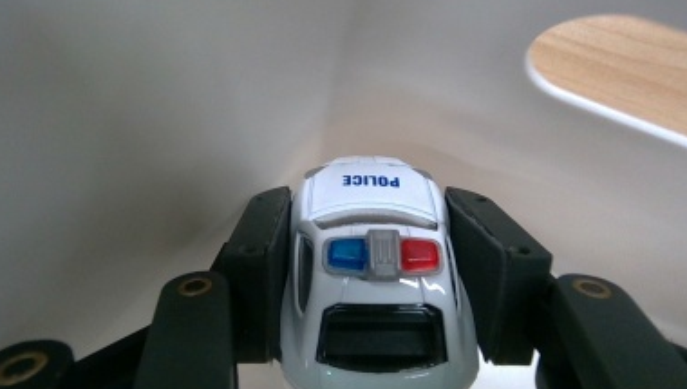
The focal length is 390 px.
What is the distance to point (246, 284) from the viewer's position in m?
0.07

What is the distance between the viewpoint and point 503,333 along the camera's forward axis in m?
0.07

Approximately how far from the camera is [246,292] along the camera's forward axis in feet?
0.23

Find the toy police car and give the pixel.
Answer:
[373, 283]

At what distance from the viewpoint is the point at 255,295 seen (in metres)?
0.07
